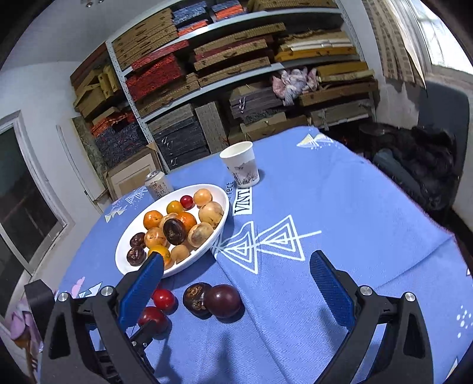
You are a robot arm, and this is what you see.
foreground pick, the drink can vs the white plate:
the white plate
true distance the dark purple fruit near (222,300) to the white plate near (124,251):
266 mm
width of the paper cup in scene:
60 mm
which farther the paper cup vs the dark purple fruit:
the paper cup
